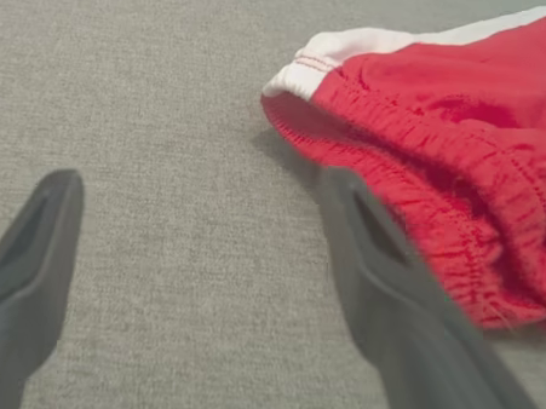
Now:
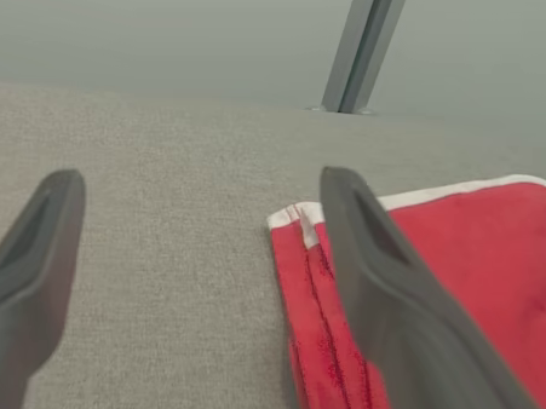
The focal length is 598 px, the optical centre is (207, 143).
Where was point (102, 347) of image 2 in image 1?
[230, 152]
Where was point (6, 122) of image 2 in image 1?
out of view
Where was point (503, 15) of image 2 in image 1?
out of view
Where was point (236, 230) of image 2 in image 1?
hidden
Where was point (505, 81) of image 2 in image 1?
out of view
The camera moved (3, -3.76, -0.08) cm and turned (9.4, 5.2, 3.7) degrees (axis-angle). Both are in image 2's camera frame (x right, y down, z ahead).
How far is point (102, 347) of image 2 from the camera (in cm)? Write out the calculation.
In image 1: (230, 152)
Lens distortion: small
With the camera's turn undone = (230, 152) rotated by (-9.4, -5.2, -3.7) degrees = (179, 252)
Disparity in y = 252 - 347 = -95 px
Pixels from centre = 252 - 143 = 109 px
Depth = (focal length * move down - pixels from centre * move ahead) / disparity = (598 * (-3.76) - 109 * (-0.08)) / (-95) = (-2248.48 - (-8.72)) / (-95) = -2239.76 / (-95) = 23.6 cm
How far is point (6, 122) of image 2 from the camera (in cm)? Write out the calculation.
In image 1: out of view, so can't triangulate
Depth by eye ~ 37.4 cm
